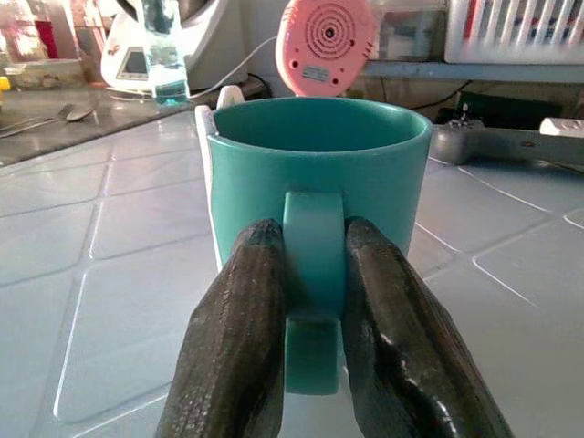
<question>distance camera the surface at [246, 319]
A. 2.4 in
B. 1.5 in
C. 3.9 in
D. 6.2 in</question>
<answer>A.</answer>
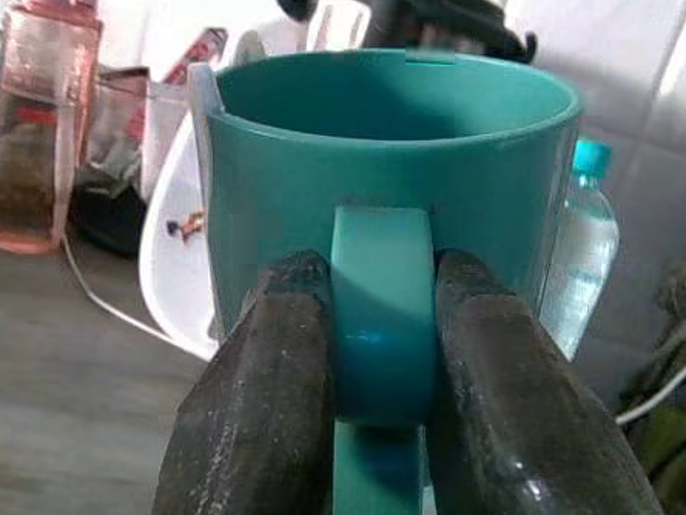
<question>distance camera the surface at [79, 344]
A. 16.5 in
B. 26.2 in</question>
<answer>A.</answer>
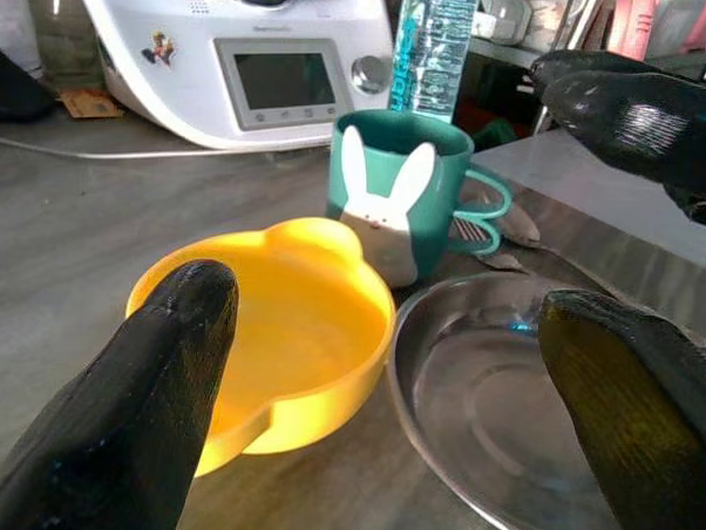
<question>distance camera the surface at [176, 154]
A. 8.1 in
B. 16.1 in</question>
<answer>B.</answer>
